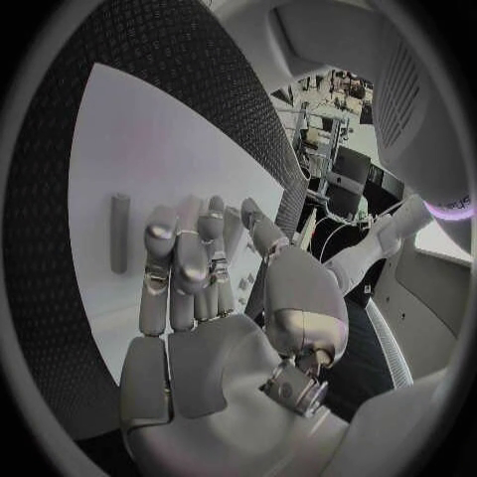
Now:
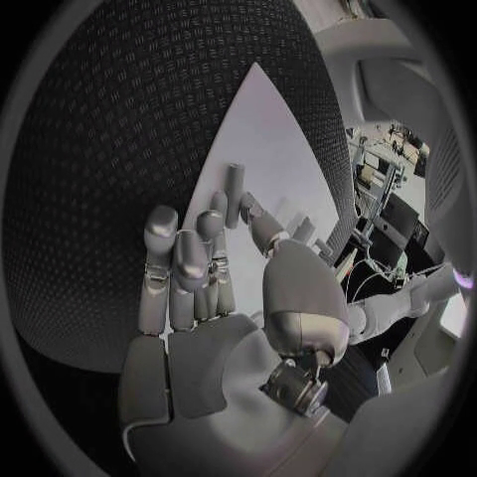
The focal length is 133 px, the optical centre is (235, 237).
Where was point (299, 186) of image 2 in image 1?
[213, 177]
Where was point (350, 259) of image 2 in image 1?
[311, 221]
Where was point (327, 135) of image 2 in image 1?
[241, 105]
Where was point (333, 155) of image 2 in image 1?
[256, 125]
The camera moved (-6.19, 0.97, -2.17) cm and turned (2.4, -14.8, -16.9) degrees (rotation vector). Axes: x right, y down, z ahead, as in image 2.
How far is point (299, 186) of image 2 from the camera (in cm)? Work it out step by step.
Match in image 1: (213, 177)
Lens distortion: too large to triangulate
Estimated depth: about 16.9 cm
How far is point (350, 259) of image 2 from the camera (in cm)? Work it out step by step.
Match in image 1: (311, 221)
Lens distortion: too large to triangulate
Estimated depth: about 101.9 cm
